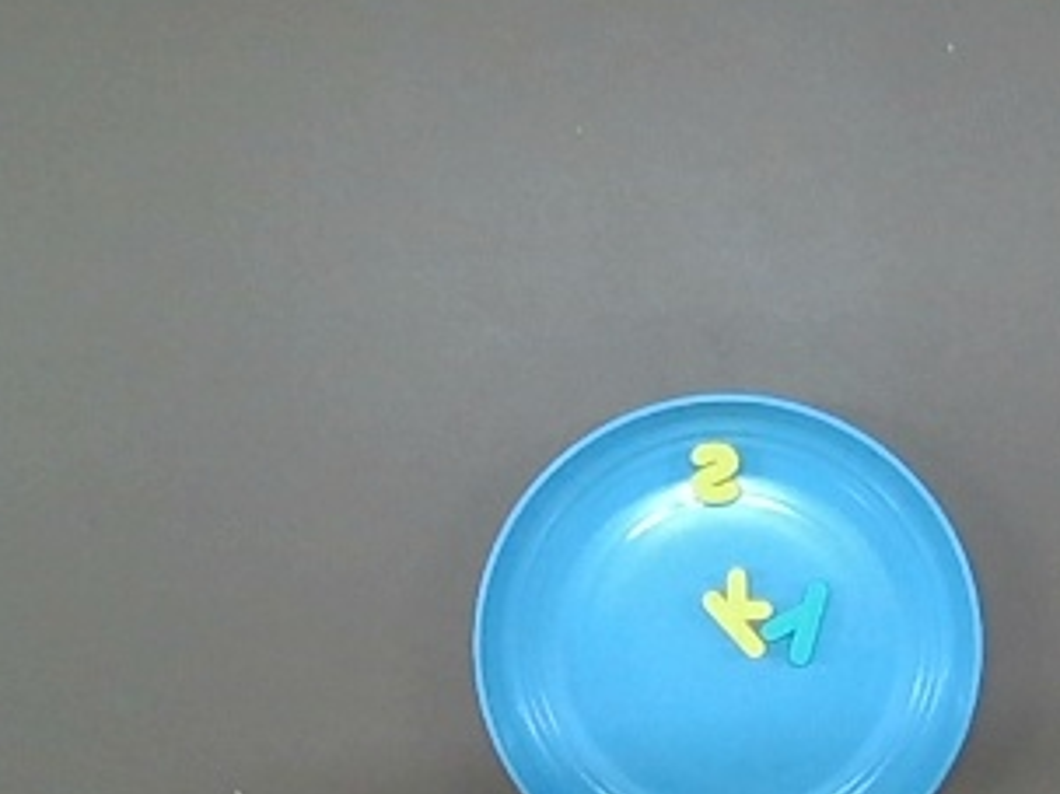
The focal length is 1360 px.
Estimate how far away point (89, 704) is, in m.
0.55
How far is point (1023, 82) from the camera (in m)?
0.54
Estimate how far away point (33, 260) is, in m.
0.54
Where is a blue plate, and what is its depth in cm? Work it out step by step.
Location: (613, 750)
Endpoints: (474, 647), (981, 647)
Span in the image = 981 − 474 = 507 px
Real span ≈ 19.8 cm
Depth = focal length × real span / span in the image = 1360 × 19.8 / 507 = 53.1 cm
